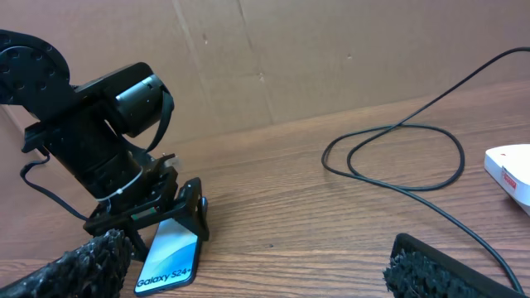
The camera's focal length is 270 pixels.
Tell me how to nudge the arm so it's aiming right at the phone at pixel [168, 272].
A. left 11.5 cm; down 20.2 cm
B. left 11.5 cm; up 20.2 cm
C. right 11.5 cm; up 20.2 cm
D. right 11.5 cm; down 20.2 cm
A. left 11.5 cm; down 20.2 cm
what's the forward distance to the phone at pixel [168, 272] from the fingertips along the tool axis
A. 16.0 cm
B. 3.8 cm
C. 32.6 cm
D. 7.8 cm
A. 16.0 cm
